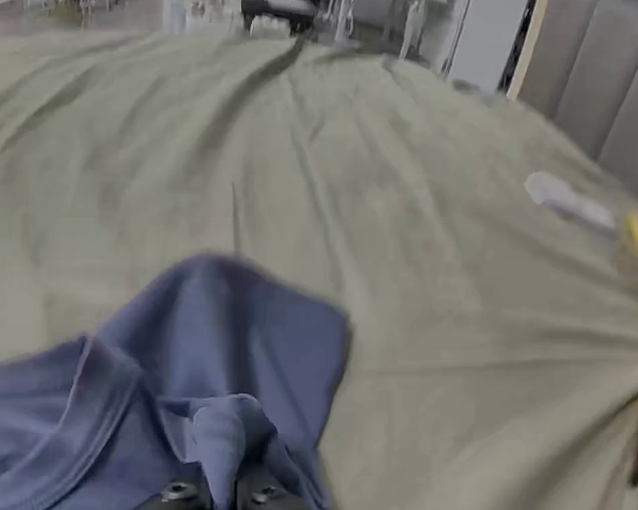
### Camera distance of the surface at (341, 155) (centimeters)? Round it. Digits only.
34

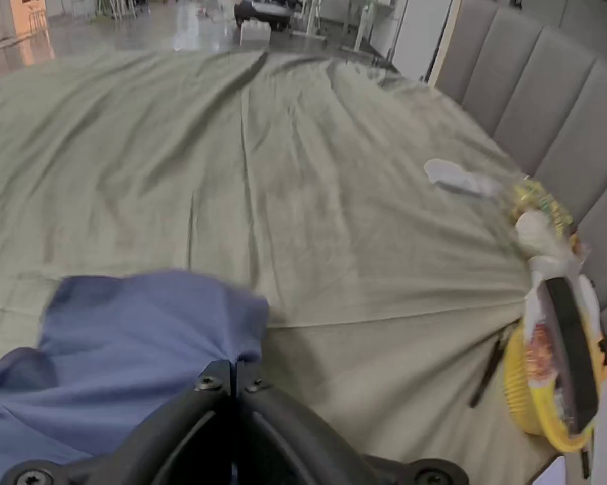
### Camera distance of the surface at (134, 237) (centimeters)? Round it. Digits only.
23

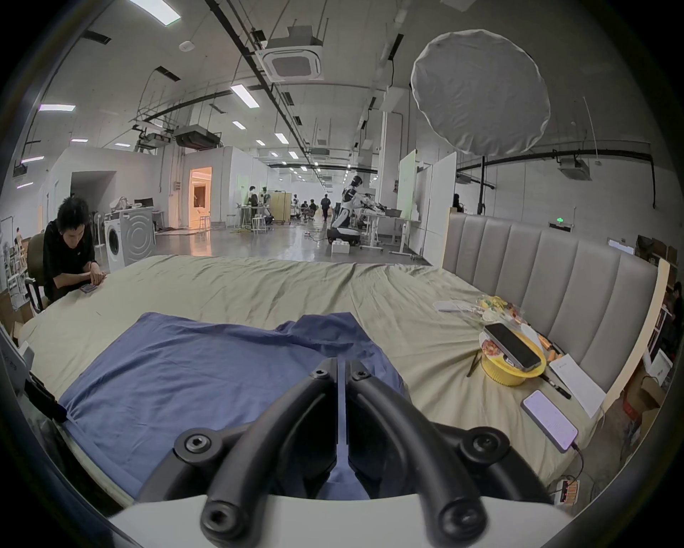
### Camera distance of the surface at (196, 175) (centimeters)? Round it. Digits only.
560

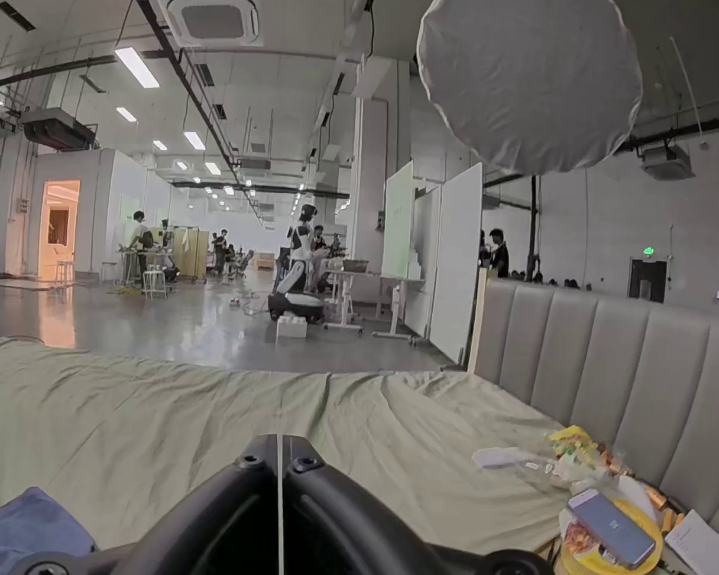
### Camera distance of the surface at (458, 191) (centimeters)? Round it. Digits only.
314

